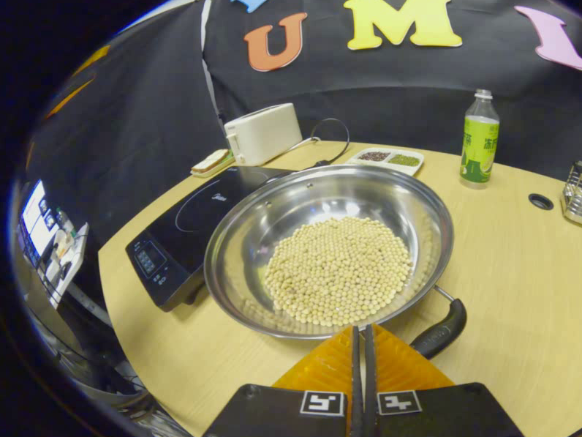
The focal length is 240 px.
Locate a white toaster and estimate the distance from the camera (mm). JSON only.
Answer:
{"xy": [262, 132], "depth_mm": 627}

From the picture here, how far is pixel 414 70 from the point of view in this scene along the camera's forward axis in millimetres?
482

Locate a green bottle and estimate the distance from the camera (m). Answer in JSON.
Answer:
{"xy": [477, 140], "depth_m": 0.281}

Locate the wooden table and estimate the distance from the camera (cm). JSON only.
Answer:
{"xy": [532, 290], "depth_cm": 14.8}

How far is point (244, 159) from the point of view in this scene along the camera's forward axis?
66.4cm

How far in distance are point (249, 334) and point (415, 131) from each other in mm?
725

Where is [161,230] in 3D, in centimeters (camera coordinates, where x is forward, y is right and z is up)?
(43.7, -27.7, -2.0)

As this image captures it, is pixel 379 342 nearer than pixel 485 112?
Yes

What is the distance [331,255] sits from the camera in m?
0.29

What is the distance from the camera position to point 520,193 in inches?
11.15

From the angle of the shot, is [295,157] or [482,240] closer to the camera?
[482,240]

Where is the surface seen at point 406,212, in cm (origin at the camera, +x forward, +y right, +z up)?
(27.9, 15.0, 1.1)

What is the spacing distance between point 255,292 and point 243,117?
604mm

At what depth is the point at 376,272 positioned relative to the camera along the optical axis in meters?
0.25

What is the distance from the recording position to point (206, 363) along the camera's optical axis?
23.4 cm

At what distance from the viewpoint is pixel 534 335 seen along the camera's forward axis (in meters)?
0.11

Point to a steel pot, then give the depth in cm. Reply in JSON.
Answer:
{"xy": [327, 249], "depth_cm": 30.4}

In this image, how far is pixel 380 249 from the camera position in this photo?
0.905ft

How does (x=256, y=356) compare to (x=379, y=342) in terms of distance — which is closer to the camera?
(x=379, y=342)

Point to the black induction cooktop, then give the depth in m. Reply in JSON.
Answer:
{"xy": [185, 235], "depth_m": 0.392}

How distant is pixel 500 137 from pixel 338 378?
73.0cm

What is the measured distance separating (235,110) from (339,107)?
21.32 inches
